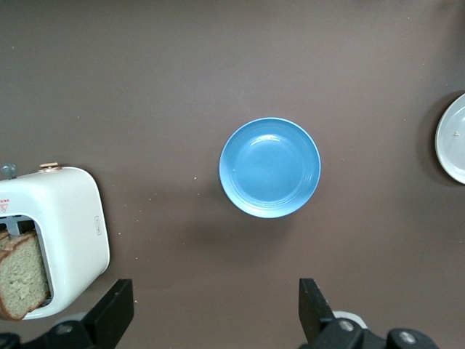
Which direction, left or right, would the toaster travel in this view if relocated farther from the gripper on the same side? left
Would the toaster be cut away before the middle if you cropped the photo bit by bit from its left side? yes
